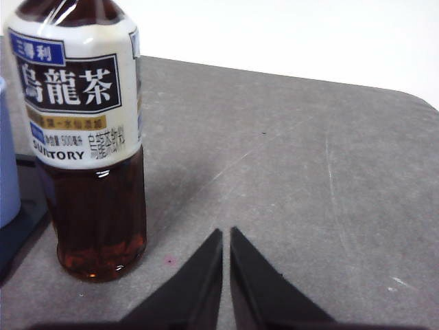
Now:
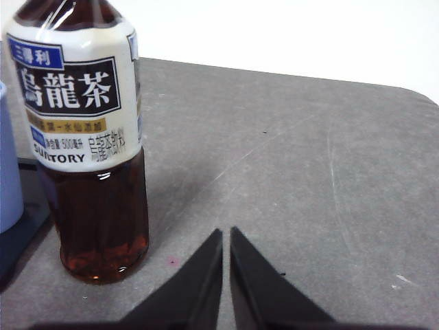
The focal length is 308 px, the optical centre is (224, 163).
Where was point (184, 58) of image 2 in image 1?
[184, 57]
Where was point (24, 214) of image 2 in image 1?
[21, 211]
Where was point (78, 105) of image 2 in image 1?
[79, 102]
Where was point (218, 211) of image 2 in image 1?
[216, 211]
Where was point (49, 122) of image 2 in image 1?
[49, 118]
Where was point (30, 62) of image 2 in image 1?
[31, 58]
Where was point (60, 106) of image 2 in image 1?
[61, 102]
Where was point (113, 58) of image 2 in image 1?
[115, 55]
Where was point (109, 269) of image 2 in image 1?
[106, 267]
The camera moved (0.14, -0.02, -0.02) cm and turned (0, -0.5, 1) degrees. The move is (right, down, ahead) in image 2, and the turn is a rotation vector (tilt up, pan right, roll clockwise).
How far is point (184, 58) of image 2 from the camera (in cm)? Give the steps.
In image 1: (184, 57)
Lens distortion: small
Without the rotation = (184, 57) rotated by (0, 0.5, -1) degrees = (185, 58)
Parallax in x = 185 - 184 = 1 px, too small to triangulate
Estimated depth ≈ 68.3 cm
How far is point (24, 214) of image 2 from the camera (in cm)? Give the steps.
In image 1: (21, 211)
Lens distortion: small
Without the rotation = (21, 211) rotated by (0, 0.5, -1) degrees = (26, 214)
Parallax in x = 26 - 24 = 2 px, too small to triangulate
Estimated depth ≈ 26.4 cm
